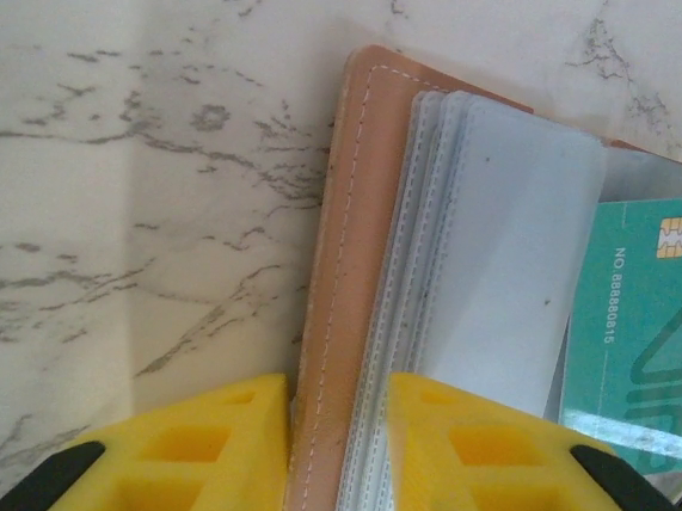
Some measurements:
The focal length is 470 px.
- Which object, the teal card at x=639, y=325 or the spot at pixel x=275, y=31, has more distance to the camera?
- The teal card at x=639, y=325.
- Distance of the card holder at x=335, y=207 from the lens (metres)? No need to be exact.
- About 0.08 metres.
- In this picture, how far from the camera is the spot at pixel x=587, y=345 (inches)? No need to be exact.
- About 5 inches.
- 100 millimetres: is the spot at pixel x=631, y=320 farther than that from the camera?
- Yes.
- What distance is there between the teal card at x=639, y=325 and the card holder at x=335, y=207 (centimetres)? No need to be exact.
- About 10 centimetres.
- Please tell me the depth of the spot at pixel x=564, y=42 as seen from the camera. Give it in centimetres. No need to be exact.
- About 12 centimetres.
